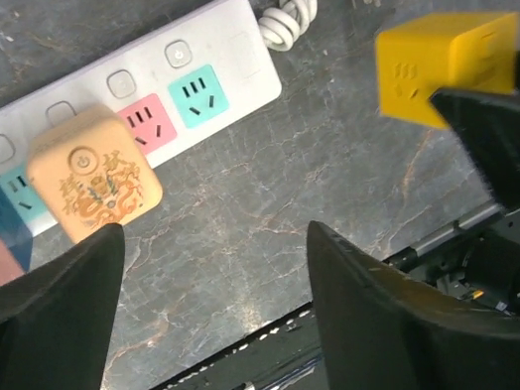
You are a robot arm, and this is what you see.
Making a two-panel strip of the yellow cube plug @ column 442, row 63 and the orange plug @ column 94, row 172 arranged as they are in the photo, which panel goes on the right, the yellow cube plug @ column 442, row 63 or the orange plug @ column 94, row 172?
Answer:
the yellow cube plug
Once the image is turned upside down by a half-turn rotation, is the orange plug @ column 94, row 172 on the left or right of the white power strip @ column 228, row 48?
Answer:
right
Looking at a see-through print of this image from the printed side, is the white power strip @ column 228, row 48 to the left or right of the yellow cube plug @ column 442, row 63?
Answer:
left
